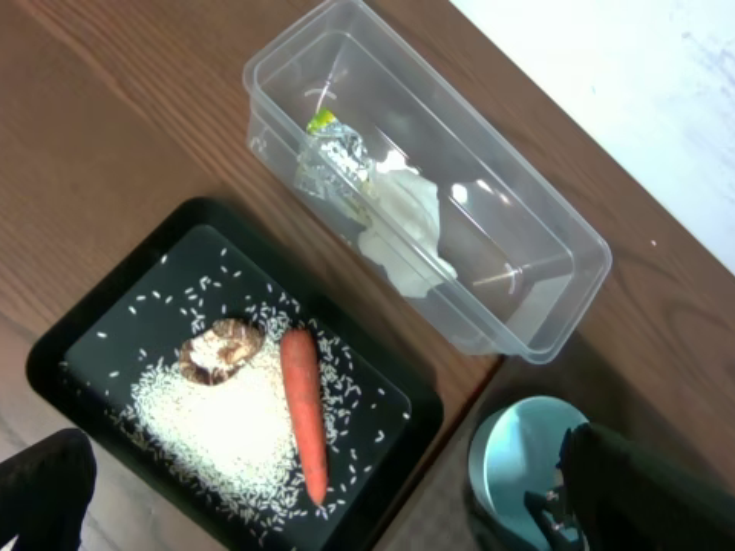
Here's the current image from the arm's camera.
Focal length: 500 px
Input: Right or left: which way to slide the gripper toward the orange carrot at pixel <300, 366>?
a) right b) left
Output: b
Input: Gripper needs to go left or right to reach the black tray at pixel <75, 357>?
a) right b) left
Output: b
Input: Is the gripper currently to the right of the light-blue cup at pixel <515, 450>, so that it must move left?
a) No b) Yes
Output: a
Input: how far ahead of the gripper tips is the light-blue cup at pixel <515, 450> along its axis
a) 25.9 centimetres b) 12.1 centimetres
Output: a
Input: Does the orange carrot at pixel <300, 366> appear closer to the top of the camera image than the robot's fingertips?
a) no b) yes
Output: b
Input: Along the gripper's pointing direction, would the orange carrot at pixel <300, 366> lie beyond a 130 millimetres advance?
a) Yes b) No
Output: a
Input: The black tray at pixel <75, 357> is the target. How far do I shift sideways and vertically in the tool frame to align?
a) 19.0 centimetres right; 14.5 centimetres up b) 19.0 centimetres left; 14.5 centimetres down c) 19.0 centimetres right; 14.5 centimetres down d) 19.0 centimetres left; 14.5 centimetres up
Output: b
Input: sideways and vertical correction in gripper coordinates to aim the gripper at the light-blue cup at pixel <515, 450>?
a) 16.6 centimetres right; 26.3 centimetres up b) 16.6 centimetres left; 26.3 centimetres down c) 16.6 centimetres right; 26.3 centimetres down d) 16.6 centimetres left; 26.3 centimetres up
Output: c
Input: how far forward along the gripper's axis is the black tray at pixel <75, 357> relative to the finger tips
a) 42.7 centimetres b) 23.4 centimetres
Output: b
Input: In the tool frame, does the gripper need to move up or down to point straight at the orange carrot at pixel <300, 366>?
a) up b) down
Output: b
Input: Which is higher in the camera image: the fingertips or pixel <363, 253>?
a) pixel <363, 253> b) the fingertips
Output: a
